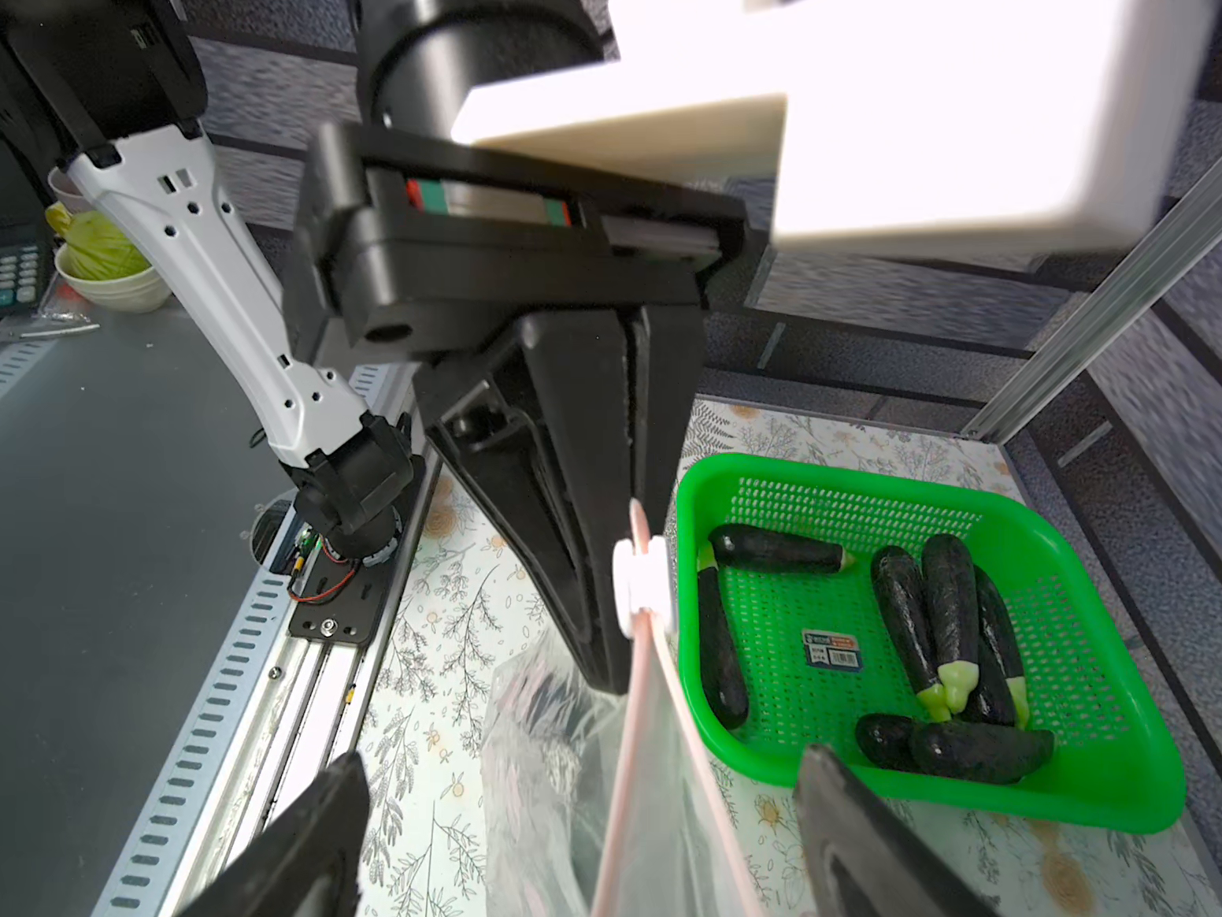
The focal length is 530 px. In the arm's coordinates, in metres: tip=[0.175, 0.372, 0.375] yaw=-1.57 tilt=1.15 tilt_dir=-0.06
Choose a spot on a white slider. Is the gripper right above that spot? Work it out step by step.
White slider: pixel (639, 584)
Going straight down, the gripper lands at: (508, 896)
Offset right in the image ≈ 0.011 m
Offset up in the image ≈ 0.033 m
Image right, in the arm's axes = (cos(yaw), sin(yaw)) = (cos(-1.57), sin(-1.57)) = (0.001, -1.000)
Image up, in the arm's axes = (-sin(yaw), cos(yaw)) = (1.000, 0.001)
Move = offset right × image right + offset up × image up = 0.011 × (0.001, -1.000) + 0.033 × (1.000, 0.001) = (0.033, -0.011) m
Goal = tip + move = (0.175, 0.372) + (0.033, -0.011) = (0.208, 0.361) m
Distance to move = √(0.033² + (-0.011)²) = 0.035 m
Lined up (within 0.02 m)? 0.035 ≥ 0.02, so no
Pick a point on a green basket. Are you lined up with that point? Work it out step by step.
Green basket: pixel (715, 481)
Going straight down, the gripper lands at: (508, 896)
Offset right in the image ≈ 0.165 m
Offset up in the image ≈ 0.294 m
Image right, in the arm's axes = (cos(yaw), sin(yaw)) = (cos(-1.57), sin(-1.57)) = (0.001, -1.000)
Image up, in the arm's axes = (-sin(yaw), cos(yaw)) = (1.000, 0.001)
Move = offset right × image right + offset up × image up = 0.165 × (0.001, -1.000) + 0.294 × (1.000, 0.001) = (0.294, -0.165) m
Goal = tip + move = (0.175, 0.372) + (0.294, -0.165) = (0.469, 0.207) m
Distance to move = √(0.294² + (-0.165)²) = 0.337 m
Lined up (within 0.02 m)? 0.337 ≥ 0.02, so no
